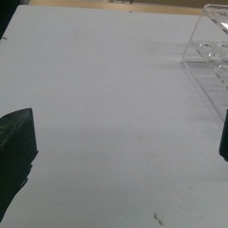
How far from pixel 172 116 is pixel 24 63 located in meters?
0.180

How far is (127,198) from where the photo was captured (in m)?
0.147

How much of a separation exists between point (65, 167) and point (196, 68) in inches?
8.47

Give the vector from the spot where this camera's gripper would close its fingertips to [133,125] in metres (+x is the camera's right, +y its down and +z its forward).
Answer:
(0.012, 0.009, 0.083)

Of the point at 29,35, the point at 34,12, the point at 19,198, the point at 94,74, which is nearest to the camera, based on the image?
the point at 19,198

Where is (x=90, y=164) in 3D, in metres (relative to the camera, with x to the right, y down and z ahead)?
(-0.018, 0.040, 0.161)

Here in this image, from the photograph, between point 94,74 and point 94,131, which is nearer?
point 94,131

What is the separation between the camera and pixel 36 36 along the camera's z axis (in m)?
0.288

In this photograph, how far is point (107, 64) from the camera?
10.27 inches

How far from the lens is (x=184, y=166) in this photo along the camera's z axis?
0.171 metres

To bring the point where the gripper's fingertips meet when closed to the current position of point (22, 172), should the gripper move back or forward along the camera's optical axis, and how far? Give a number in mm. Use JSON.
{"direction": "back", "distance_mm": 34}

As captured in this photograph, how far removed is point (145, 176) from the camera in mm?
160

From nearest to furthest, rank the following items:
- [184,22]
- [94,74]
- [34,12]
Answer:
1. [94,74]
2. [34,12]
3. [184,22]

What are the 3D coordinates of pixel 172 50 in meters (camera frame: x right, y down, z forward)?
(0.085, -0.092, 0.304)

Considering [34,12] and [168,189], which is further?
[34,12]

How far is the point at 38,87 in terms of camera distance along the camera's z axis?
21.5 centimetres

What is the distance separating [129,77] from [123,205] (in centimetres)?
14.9

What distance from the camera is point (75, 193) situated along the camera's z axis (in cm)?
14.4

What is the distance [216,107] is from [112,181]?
0.475 ft

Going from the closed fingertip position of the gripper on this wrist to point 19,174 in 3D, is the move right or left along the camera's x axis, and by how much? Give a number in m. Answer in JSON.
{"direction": "left", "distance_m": 0.041}

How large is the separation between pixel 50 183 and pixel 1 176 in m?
0.088

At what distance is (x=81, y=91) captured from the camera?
21.8 centimetres

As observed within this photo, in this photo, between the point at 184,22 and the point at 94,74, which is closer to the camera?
the point at 94,74

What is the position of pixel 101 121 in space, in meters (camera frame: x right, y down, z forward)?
(-0.012, 0.007, 0.194)

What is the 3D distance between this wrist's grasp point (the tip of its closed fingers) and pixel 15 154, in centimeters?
5.8

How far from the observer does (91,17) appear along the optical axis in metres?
0.352

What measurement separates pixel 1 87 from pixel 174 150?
0.593 feet
